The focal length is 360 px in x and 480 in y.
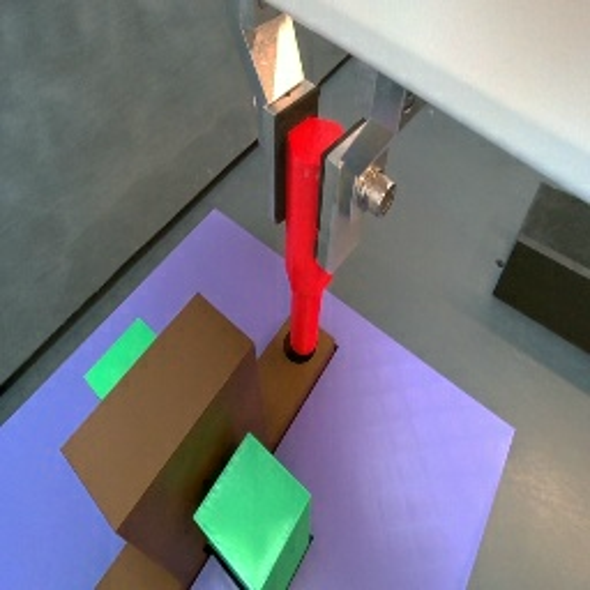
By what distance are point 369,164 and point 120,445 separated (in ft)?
0.329

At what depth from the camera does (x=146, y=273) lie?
0.330m

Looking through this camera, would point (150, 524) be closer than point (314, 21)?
No

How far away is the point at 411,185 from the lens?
0.374 metres

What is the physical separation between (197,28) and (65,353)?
27.5 cm

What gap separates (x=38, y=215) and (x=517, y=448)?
0.384 meters

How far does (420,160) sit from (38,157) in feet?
1.202

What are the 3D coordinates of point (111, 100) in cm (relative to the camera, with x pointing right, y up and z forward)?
(-16.1, 13.6, 32.8)

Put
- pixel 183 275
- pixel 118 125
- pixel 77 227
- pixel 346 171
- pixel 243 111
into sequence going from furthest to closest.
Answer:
pixel 243 111 → pixel 118 125 → pixel 77 227 → pixel 183 275 → pixel 346 171

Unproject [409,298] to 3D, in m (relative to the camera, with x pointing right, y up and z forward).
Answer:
(0.102, -0.001, 0.304)

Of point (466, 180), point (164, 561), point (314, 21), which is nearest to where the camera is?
point (314, 21)

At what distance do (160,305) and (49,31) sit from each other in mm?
218

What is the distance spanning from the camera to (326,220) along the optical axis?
4.70 inches

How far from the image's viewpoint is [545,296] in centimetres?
27.1

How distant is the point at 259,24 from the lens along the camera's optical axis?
11.3 centimetres

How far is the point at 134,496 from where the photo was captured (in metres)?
0.104

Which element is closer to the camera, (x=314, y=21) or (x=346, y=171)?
(x=314, y=21)

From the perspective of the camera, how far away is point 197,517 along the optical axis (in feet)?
0.411

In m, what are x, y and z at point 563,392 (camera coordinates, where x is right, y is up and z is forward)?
(0.198, -0.052, 0.257)

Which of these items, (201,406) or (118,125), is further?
(118,125)

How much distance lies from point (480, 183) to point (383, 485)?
0.957 feet

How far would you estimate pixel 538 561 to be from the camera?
0.683 feet

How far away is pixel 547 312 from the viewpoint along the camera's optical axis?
276 mm
